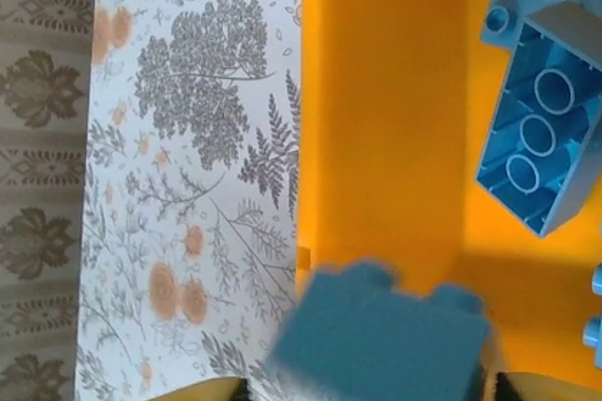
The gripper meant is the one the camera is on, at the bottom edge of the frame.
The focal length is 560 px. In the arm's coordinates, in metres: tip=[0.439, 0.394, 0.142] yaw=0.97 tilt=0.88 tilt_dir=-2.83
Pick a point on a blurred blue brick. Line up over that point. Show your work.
Blurred blue brick: pixel (384, 345)
Spot straight below the gripper: (373, 400)
Gap right in the image ≈ 0.003 m
Gap up in the image ≈ 0.009 m
Image right, in the arm's axes = (cos(yaw), sin(yaw)) = (cos(0.97), sin(0.97)) = (0.565, 0.825)
Image up, in the arm's axes = (-sin(yaw), cos(yaw)) = (-0.825, 0.565)
Move = gap right × image right + gap up × image up = 0.003 × (0.565, 0.825) + 0.009 × (-0.825, 0.565) = (-0.006, 0.008) m
Goal = tip + move = (0.439, 0.394) + (-0.006, 0.008) = (0.433, 0.402) m
Distance to move = √((-0.006)² + 0.008²) = 0.010 m
Lined up before moving (within 0.02 m)? 0.010 < 0.02, so yes
